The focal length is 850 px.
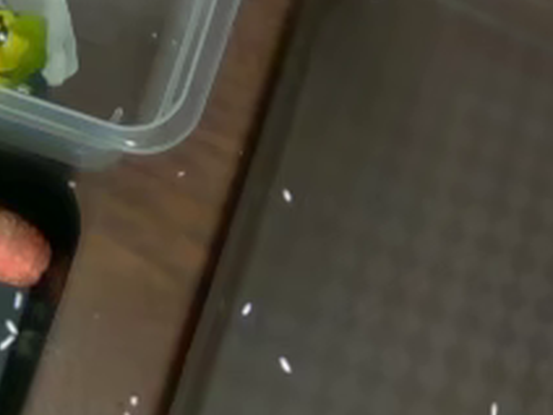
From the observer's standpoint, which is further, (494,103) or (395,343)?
(494,103)

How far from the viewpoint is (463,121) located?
0.400m

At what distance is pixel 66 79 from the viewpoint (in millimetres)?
344

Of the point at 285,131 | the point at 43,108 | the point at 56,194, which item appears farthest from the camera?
the point at 285,131

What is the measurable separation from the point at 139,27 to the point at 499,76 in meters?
0.169

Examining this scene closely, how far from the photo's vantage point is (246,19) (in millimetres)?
378

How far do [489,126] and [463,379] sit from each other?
4.49 inches

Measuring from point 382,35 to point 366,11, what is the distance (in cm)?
1.3

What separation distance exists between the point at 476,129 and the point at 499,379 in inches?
4.36

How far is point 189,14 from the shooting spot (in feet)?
1.117

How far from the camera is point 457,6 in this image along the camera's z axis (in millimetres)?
408

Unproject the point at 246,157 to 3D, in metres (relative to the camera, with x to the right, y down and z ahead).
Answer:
(-0.014, -0.022, 0.368)

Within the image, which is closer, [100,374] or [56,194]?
[56,194]

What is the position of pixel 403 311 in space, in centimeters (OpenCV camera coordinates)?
(5.2, 4.4, 37.8)

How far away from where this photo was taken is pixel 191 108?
0.856ft

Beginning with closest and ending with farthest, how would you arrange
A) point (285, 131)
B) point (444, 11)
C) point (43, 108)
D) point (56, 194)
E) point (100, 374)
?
point (43, 108) < point (56, 194) < point (100, 374) < point (285, 131) < point (444, 11)

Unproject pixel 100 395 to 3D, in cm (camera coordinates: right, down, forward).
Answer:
(-7.1, 7.5, 33.5)

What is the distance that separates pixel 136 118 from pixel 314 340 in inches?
4.68

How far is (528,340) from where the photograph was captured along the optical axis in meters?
0.394

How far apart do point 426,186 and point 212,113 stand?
10.1cm

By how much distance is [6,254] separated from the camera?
0.304 metres

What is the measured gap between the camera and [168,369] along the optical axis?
0.345m

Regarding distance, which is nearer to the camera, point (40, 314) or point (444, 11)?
point (40, 314)
